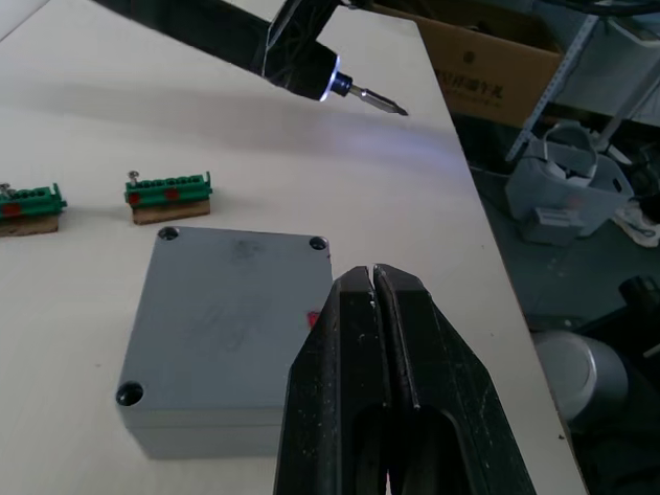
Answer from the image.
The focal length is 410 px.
3D distance between the spot at pixel (353, 374) and the spot at pixel (547, 398) (cm)	19.0
farther one between the spot at pixel (570, 407) and the spot at pixel (303, 73)	spot at pixel (570, 407)
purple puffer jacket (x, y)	not in the image
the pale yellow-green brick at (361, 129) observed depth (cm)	not in view
